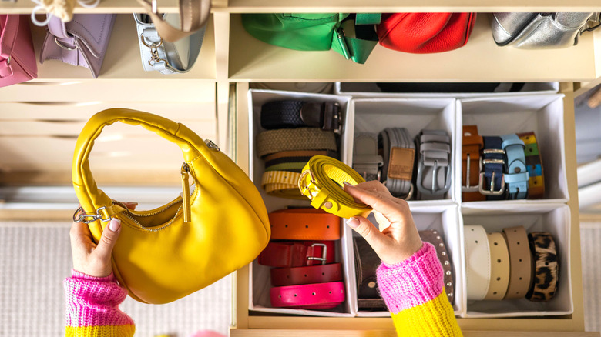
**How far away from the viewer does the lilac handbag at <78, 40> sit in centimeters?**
Close to 108.5 cm.

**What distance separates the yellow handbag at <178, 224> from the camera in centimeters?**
Roughly 111.0 cm from the viewpoint.

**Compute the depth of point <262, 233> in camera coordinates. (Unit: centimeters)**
That's 114.7 cm.

